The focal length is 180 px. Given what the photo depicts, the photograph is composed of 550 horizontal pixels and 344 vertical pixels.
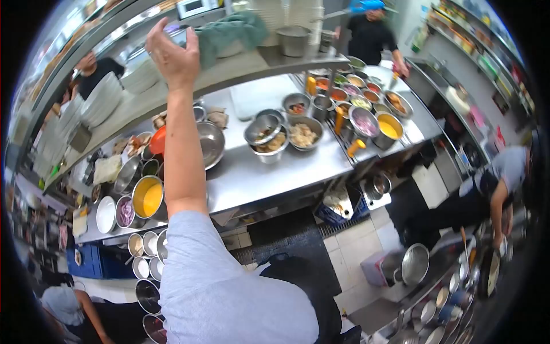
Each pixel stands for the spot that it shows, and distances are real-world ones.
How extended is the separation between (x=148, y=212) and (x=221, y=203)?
34.9 cm

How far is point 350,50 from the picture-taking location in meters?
1.347

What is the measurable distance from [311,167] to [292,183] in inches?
4.62

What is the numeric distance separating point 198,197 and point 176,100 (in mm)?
179

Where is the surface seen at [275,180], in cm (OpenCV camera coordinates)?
(0.6, 4.6, 80.9)

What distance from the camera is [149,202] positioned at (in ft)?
2.125

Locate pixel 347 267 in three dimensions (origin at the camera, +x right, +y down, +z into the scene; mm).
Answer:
(631, 832, 1263)

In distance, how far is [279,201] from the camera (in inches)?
50.09

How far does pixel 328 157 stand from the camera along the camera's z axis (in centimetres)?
85.4

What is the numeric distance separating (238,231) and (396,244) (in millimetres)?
1488

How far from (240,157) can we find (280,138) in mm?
215

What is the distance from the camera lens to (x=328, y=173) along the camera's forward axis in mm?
805

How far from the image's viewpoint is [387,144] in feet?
2.627

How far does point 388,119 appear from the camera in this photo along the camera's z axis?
2.500ft

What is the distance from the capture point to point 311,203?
4.718 ft

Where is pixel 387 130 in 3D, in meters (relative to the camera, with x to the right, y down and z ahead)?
(0.590, -0.208, 0.767)

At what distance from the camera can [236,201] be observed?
775 mm

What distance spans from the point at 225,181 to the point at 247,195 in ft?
0.383
